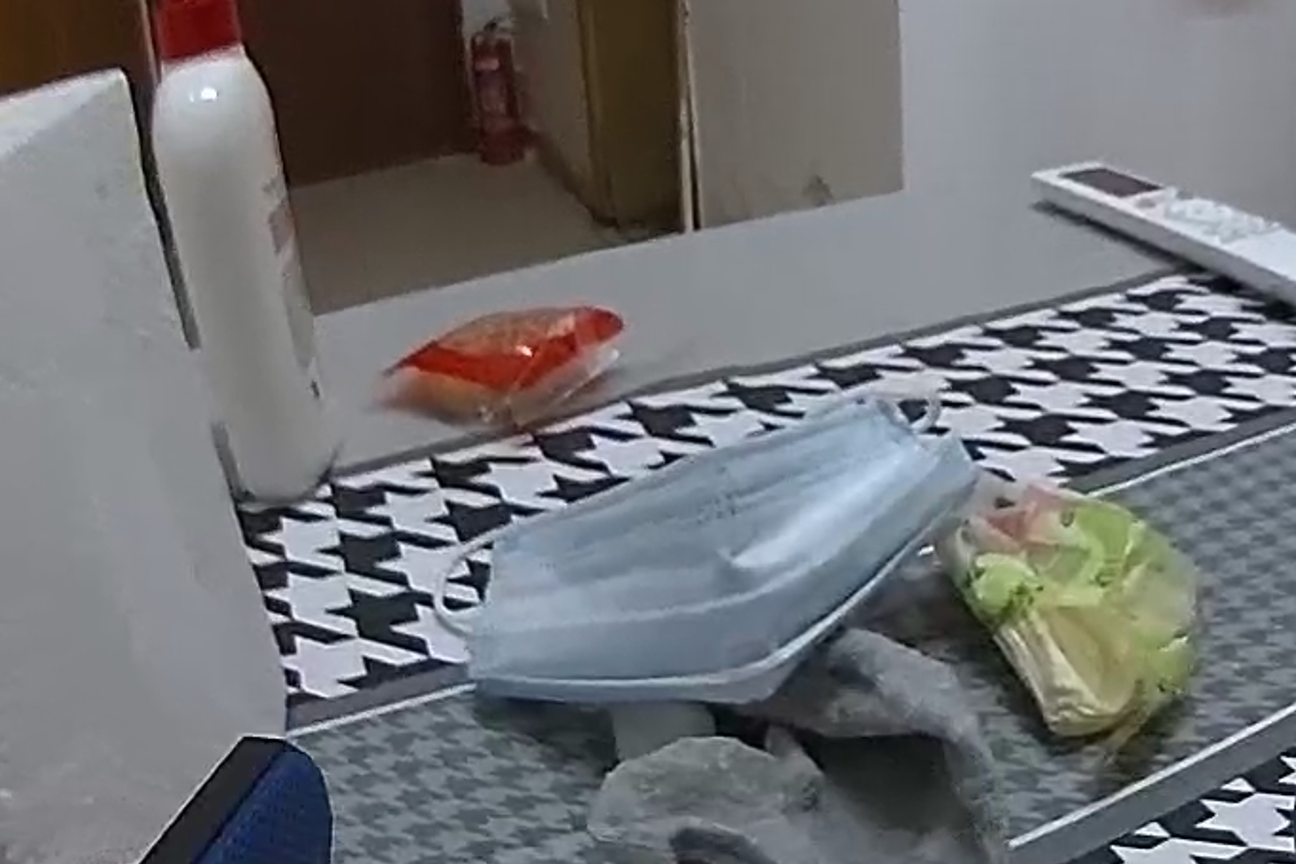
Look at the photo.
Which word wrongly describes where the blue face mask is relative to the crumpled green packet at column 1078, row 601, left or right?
right

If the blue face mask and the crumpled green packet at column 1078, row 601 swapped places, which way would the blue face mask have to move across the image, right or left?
right

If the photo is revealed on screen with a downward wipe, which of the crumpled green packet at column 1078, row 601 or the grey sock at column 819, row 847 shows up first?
the crumpled green packet

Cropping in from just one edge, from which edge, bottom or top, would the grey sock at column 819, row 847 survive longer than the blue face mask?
top

